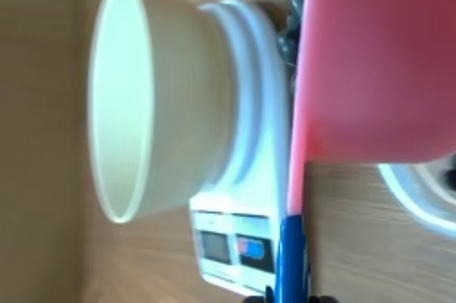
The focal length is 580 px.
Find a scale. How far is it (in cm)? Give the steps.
Position in the image: (237, 203)
Edges: (231, 288), (250, 4)
Span in pixels = √((250 − 231)² + (288 − 4)²) = 285 px
Real span ≈ 21.5 cm
Depth = focal length × real span ÷ span in pixels = 580 × 21.5 ÷ 285 = 43.8 cm
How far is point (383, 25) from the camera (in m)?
0.088
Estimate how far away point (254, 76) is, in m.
0.382
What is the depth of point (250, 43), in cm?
39.0
